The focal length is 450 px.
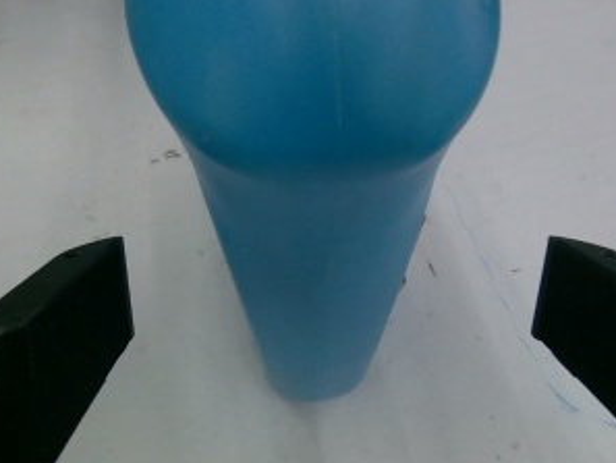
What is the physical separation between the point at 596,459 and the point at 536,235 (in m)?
0.10

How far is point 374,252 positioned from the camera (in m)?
0.08

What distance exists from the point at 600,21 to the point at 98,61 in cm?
33.1

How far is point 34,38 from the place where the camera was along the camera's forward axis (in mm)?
298

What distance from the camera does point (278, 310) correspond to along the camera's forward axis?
0.318 feet

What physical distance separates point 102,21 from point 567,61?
0.31 meters

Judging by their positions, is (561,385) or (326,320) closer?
(326,320)

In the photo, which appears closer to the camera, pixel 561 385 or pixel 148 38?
pixel 148 38

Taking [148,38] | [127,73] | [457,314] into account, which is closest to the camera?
[148,38]

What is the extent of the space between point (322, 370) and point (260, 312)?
0.04 metres

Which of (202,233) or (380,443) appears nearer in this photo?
(380,443)

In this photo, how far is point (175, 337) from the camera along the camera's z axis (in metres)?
0.20

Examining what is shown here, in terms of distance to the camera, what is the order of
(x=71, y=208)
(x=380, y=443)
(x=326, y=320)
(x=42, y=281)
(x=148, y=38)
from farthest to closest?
1. (x=71, y=208)
2. (x=380, y=443)
3. (x=326, y=320)
4. (x=42, y=281)
5. (x=148, y=38)

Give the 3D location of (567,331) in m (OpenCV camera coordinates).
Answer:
(0.051, 0.020, 0.091)

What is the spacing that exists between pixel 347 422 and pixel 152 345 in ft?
0.29

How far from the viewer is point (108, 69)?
0.28 meters

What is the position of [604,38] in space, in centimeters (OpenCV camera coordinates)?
(19.1, -12.5, 29.6)

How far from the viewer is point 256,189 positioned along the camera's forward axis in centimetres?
5.9

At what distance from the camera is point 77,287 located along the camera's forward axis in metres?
0.07

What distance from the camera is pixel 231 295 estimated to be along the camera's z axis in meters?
0.21

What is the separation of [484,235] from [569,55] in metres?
0.15

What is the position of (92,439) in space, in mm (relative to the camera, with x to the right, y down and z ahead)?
(-86, 83, 176)

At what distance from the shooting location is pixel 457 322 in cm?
20.1
